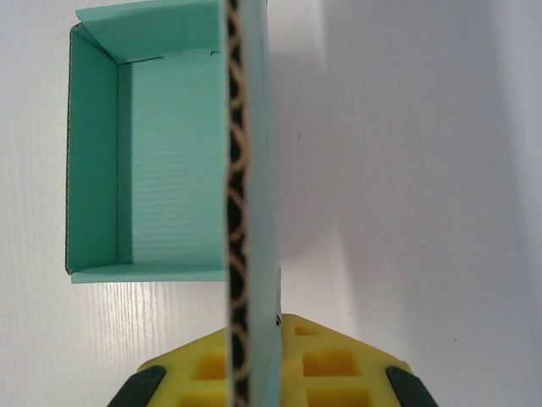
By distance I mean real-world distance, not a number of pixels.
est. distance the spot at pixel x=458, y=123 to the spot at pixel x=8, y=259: 31.6 cm
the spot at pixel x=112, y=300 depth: 21.9 cm
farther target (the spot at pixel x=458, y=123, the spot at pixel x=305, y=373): the spot at pixel x=458, y=123
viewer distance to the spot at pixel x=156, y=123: 20.5 cm
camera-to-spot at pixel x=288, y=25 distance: 22.4 cm
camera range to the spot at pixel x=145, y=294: 21.8 cm
